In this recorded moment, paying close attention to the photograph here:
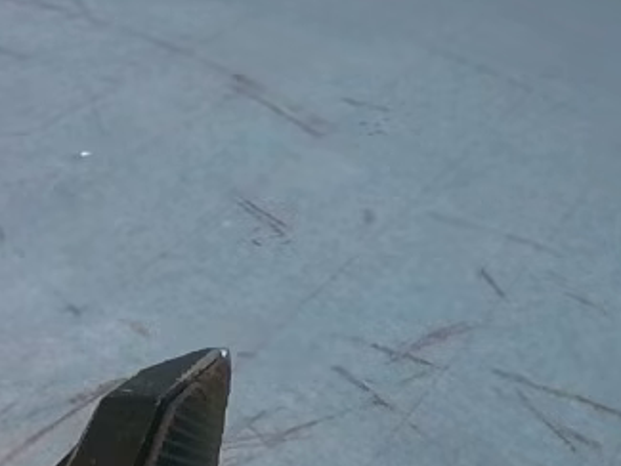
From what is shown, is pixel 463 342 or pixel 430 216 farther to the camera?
pixel 430 216

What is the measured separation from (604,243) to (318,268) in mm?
75

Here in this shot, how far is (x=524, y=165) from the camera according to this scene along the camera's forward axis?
219 mm

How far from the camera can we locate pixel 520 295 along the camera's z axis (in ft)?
0.584

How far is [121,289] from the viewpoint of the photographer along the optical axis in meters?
0.180

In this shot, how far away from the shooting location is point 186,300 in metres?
0.177

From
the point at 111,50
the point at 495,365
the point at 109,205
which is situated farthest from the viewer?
the point at 111,50

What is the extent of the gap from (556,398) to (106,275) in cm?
10.8

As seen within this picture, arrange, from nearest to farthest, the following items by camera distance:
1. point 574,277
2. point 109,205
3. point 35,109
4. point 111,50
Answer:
point 574,277 → point 109,205 → point 35,109 → point 111,50

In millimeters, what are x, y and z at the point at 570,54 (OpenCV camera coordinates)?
(94, -65, 273)

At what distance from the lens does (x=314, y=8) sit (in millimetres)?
299

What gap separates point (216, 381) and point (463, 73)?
0.635 ft

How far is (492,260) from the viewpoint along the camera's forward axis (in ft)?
0.614

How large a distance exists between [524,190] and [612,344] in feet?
0.193

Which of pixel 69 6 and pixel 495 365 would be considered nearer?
pixel 495 365

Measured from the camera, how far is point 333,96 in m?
0.249

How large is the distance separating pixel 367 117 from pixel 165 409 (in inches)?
6.74

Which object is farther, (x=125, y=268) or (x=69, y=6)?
(x=69, y=6)

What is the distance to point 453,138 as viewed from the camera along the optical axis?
0.755 ft

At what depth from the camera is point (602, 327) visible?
170 millimetres

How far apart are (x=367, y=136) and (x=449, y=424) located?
10.7 cm

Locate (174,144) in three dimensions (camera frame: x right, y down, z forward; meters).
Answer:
(-0.040, -0.026, 0.228)

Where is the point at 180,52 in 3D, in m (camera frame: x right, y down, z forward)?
(-0.046, -0.063, 0.272)
